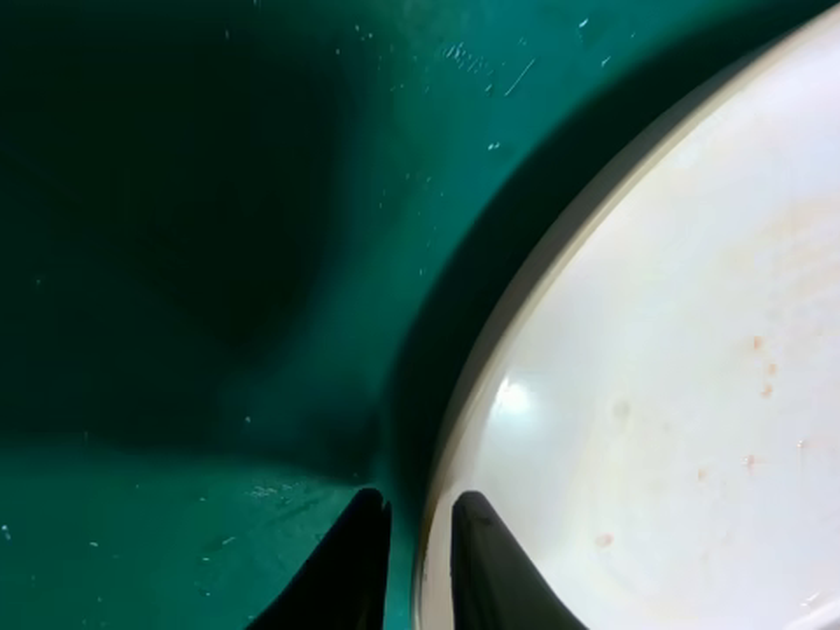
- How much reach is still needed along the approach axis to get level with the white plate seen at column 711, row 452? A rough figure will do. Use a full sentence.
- For the fingertips to be even with the white plate seen at column 711, row 452, the arm must advance 2 centimetres.
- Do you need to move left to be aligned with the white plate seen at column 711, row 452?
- no
